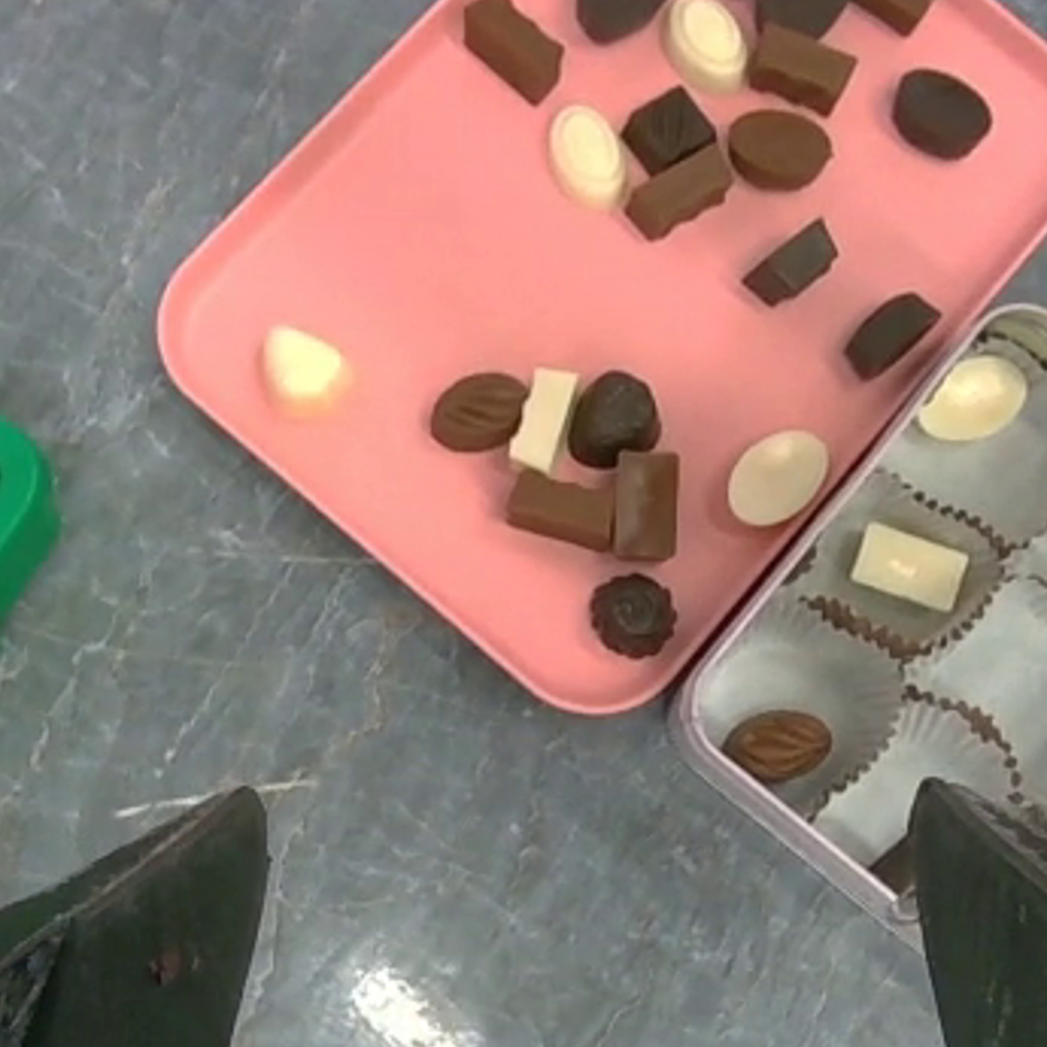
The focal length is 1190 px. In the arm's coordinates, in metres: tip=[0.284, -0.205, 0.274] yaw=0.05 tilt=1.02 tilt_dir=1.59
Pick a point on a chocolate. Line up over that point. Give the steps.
Chocolate: pixel (499, 34)
Going straight down, the gripper lands at: (564, 826)
Gap right in the image ≈ -0.022 m
Gap up in the image ≈ 0.275 m
Image right, in the arm's axes = (cos(yaw), sin(yaw)) = (cos(0.05), sin(0.05)) = (0.999, 0.050)
Image up, in the arm's axes = (-sin(yaw), cos(yaw)) = (-0.050, 0.999)
Move = gap right × image right + gap up × image up = -0.022 × (0.999, 0.050) + 0.275 × (-0.050, 0.999) = (-0.036, 0.274) m
Goal = tip + move = (0.284, -0.205) + (-0.036, 0.274) = (0.248, 0.069) m
Length of the move = √((-0.036)² + 0.274²) = 0.276 m
Lined up before the move (within 0.02 m)? 0.276 ≥ 0.02, so no
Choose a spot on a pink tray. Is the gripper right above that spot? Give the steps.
Pink tray: pixel (411, 235)
Going straight down, the gripper lands at: (564, 826)
Gap right in the image ≈ -0.054 m
Gap up in the image ≈ 0.209 m
Image right, in the arm's axes = (cos(yaw), sin(yaw)) = (cos(0.05), sin(0.05)) = (0.999, 0.050)
Image up, in the arm's axes = (-sin(yaw), cos(yaw)) = (-0.050, 0.999)
Move = gap right × image right + gap up × image up = -0.054 × (0.999, 0.050) + 0.209 × (-0.050, 0.999) = (-0.064, 0.206) m
Goal = tip + move = (0.284, -0.205) + (-0.064, 0.206) = (0.220, 0.001) m
Length of the move = √((-0.064)² + 0.206²) = 0.216 m
Lined up (within 0.02 m)? 0.216 ≥ 0.02, so no
